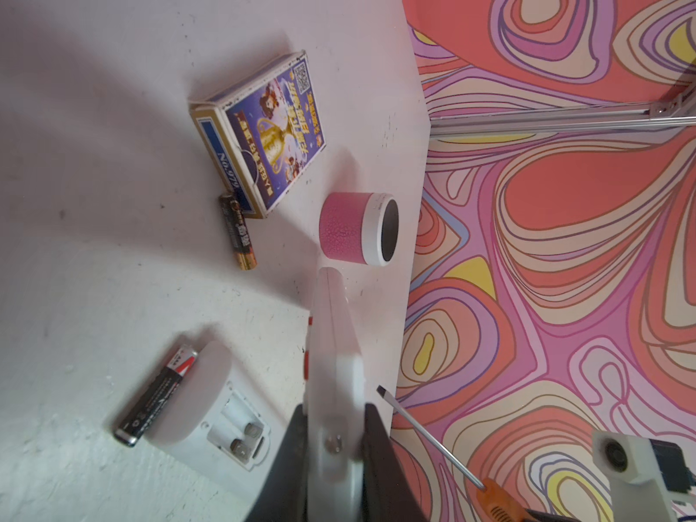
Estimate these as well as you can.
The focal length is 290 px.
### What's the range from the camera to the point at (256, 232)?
18.5 cm or so.

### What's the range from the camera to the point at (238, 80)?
15.9 cm or so.

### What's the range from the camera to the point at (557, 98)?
61.6 cm or so.

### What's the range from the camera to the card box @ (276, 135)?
16.6 cm or so.

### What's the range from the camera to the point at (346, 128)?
28.9 cm or so.

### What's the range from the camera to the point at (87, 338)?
10.6 cm or so.

